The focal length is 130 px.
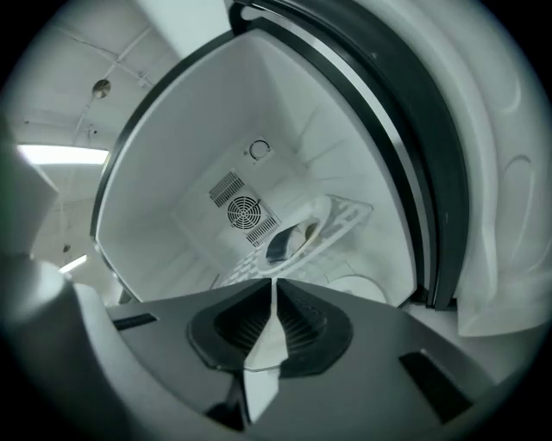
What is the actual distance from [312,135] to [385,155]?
0.311 feet

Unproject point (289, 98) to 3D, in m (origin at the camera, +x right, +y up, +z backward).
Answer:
(0.018, 0.139, -0.121)

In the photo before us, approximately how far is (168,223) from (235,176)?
221 millimetres

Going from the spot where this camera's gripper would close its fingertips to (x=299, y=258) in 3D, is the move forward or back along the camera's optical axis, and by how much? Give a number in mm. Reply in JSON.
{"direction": "forward", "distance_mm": 51}

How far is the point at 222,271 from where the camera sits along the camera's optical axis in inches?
13.85

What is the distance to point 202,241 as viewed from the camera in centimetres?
33.6

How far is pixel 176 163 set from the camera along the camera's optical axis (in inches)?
7.14

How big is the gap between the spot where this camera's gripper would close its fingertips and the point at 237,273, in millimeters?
202

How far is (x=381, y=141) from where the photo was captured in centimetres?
7.9

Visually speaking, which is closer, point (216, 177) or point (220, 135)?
point (220, 135)

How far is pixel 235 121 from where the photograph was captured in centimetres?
19.8

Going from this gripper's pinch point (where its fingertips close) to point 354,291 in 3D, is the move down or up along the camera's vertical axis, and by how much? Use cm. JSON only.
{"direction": "down", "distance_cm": 9.2}

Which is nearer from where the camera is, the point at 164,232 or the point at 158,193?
the point at 158,193

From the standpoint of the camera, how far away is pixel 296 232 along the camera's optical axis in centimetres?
15.1

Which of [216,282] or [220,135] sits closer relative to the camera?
[220,135]

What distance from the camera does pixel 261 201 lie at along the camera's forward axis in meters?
0.308

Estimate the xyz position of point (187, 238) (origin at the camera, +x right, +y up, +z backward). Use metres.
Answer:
(-0.242, -0.059, -0.322)

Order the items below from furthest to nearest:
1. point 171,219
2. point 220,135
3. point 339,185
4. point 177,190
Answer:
1. point 171,219
2. point 177,190
3. point 220,135
4. point 339,185

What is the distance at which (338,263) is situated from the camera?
317 millimetres

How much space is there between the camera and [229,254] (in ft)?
1.139

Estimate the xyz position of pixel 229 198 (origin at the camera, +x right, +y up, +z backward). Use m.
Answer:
(-0.109, 0.045, -0.307)

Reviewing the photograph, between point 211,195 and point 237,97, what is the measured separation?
22.5cm

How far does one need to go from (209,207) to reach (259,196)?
133mm

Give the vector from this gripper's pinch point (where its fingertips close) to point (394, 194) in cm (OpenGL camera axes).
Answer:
(12.0, 7.5, 1.0)

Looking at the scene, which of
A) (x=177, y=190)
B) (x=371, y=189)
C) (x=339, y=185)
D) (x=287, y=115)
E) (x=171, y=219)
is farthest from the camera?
(x=171, y=219)

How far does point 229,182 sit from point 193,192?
10.3cm
